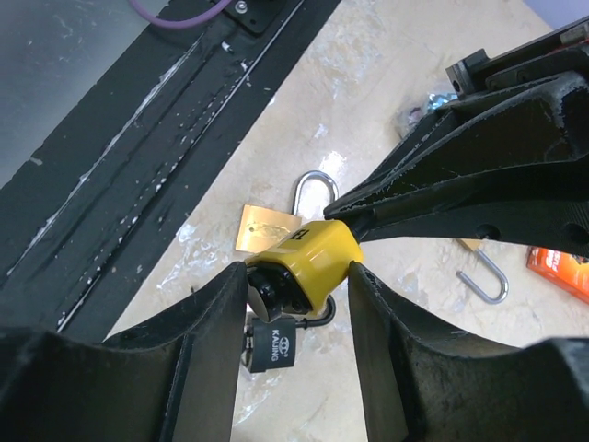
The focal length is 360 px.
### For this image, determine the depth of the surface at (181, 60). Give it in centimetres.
39.3

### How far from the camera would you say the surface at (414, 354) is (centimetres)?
6.4

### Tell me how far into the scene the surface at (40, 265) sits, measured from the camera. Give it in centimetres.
33.4

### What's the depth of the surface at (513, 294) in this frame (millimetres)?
500

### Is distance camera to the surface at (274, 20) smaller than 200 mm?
no

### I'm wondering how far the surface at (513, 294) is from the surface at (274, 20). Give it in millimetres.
480

